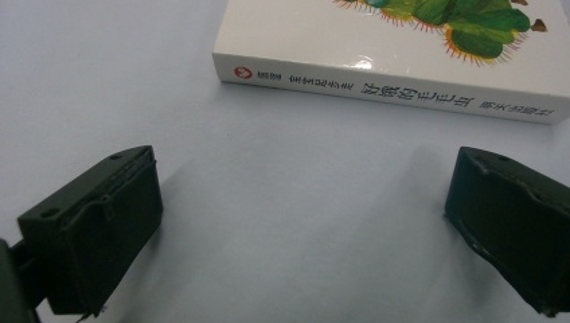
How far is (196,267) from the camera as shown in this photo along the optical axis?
9.0 centimetres

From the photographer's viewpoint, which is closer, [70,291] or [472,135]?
[70,291]

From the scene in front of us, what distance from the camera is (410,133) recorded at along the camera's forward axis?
0.364ft

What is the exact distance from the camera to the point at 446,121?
0.373 feet

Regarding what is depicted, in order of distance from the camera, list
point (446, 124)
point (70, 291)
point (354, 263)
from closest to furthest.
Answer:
point (70, 291)
point (354, 263)
point (446, 124)

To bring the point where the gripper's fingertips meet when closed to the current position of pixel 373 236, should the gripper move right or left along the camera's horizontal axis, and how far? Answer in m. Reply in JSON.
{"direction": "right", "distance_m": 0.019}

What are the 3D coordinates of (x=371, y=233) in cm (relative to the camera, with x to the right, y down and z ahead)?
(2.8, 2.4, 9.6)

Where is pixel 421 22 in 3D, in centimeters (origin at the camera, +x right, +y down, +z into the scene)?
(5.3, -5.4, 11.3)

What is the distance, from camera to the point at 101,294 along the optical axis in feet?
0.203

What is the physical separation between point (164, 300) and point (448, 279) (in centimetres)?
8.7

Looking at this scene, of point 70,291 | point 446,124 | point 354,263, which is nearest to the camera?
point 70,291

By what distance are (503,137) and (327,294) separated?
0.090m

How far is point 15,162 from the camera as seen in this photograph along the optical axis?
0.103m

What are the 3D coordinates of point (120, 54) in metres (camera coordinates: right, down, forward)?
(-0.070, -0.045, 0.122)

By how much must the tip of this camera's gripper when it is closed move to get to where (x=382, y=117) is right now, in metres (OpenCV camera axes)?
(0.028, -0.019, 0.002)

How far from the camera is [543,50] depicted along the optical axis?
0.109 meters

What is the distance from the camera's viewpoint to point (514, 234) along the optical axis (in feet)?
0.215

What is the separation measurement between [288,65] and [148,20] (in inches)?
2.85

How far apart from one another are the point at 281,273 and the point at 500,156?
0.228 ft

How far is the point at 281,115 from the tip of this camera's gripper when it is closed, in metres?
0.023

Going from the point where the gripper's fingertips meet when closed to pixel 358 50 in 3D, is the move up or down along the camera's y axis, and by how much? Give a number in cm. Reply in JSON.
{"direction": "up", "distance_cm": 4.3}

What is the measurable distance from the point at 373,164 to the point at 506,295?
0.055 metres

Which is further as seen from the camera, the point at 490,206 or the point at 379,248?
the point at 379,248

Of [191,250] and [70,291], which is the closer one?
[70,291]

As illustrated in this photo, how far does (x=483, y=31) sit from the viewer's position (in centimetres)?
11.2

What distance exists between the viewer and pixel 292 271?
3.57 inches

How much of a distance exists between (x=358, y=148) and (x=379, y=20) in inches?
2.01
